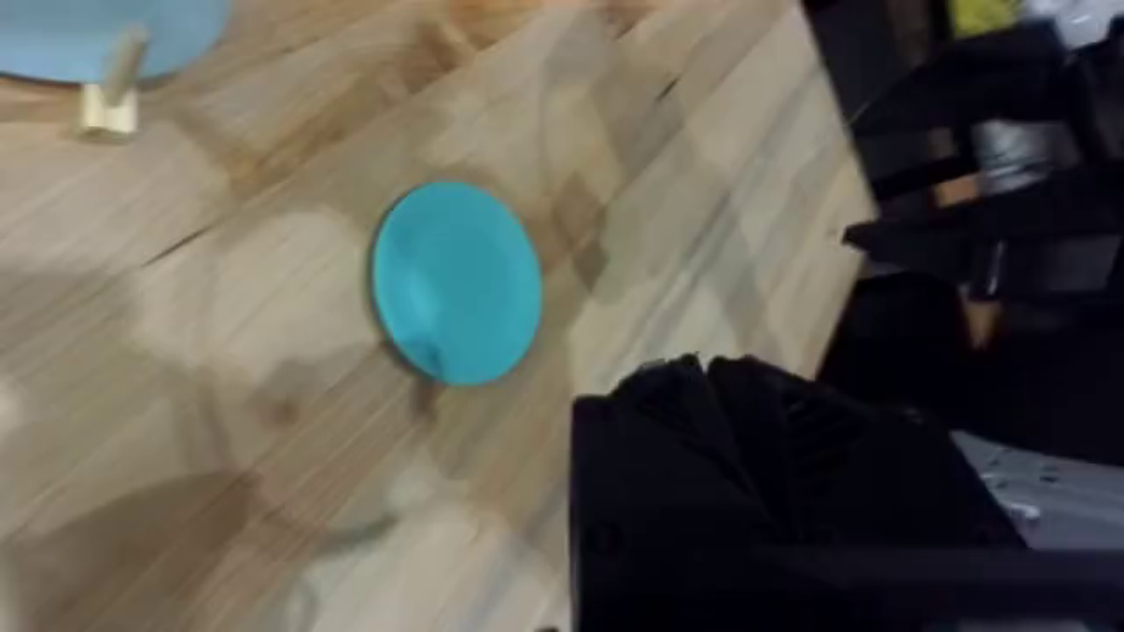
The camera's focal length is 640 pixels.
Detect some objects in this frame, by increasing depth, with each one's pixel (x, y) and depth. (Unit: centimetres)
- wooden clothespin: [108, 107]; 24.6 cm
- light blue plate: [457, 283]; 36.2 cm

